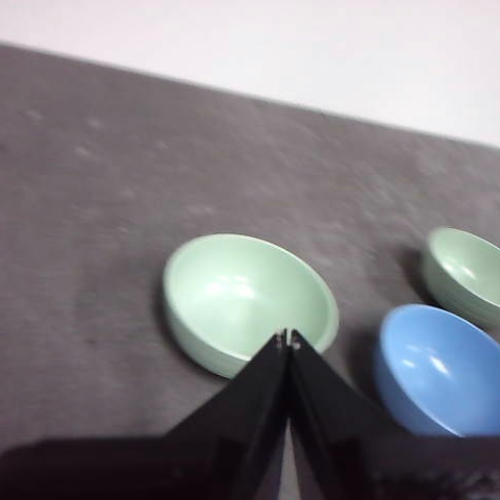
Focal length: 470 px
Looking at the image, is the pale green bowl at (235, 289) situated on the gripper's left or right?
Left
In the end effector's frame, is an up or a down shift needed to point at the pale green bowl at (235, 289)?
Down
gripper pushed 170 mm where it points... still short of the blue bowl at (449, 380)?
Yes
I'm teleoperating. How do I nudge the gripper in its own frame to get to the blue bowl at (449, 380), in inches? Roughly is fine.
6 in to the right, 8 in down and 10 in forward
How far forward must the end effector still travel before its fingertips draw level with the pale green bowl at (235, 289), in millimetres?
Approx. 269 mm
